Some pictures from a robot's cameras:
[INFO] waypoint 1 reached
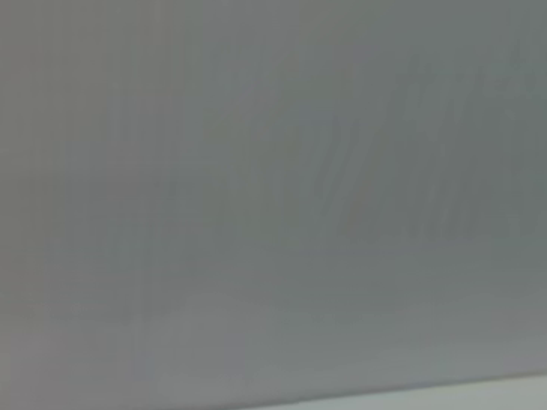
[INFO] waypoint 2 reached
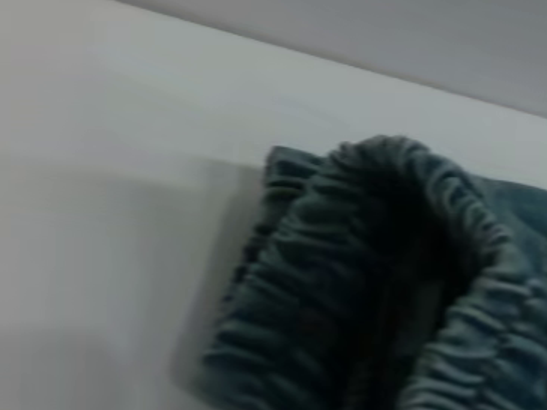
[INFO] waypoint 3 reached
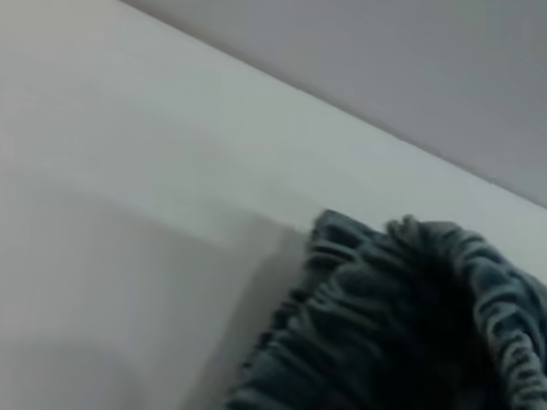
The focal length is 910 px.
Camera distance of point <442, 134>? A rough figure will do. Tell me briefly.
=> 35 centimetres.
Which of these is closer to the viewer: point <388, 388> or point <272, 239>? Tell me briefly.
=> Point <388, 388>, by the look of it.
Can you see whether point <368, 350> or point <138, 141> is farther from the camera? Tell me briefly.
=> That would be point <138, 141>.
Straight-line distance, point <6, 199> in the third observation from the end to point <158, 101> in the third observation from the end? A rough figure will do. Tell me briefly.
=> About 5 centimetres.
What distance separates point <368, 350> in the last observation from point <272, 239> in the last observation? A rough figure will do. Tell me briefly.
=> It comes to 6 centimetres.
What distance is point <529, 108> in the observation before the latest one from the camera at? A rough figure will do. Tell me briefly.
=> Point <529, 108> in the observation before the latest one sits about 41 centimetres away.
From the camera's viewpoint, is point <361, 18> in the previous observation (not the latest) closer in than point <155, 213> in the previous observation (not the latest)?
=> No.
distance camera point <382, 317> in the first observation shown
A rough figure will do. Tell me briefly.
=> Approximately 34 centimetres.
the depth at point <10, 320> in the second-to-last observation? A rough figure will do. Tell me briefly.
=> Around 26 centimetres.
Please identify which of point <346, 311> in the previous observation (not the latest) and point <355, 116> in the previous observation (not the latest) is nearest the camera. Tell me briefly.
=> Point <346, 311> in the previous observation (not the latest) is closest.
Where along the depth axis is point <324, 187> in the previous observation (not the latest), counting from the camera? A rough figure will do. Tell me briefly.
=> Maybe 29 centimetres.
